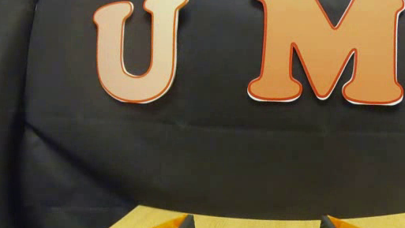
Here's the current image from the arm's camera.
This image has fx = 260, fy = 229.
Query: So how far away from us is point 325,4 in this picture in centimetres?
Result: 43.4
Query: Checking: how far is point 249,61 from my camera right now in centimetres?
Result: 50.4
Query: Compare the depth of point 114,9 and point 265,52; which is closer to the camera?
Result: point 265,52
Query: Point 252,161: more than 40 cm from the lens or not? Return a boolean.
Result: True
Query: What distance is point 328,201 from the camera at in centimetres?
Result: 53.1
